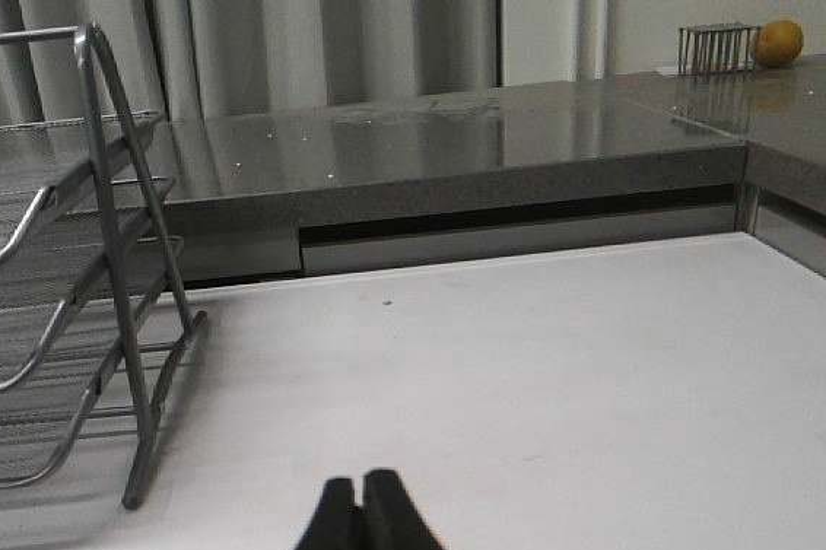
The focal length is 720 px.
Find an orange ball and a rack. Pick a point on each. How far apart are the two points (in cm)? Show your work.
Orange ball: pixel (775, 41), depth ~ 115.8 cm
Rack: pixel (111, 219), depth ~ 44.5 cm
Difference across the image ~ 91.3 cm
Depth difference = 115.8 - 44.5 = 71.3 cm
Total distance = sqrt(difference across the image**2 + depth difference**2) = sqrt(91.3**2 + 71.3**2) = 115.8 cm
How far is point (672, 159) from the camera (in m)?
0.707
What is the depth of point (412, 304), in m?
0.663
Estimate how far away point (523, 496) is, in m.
0.409
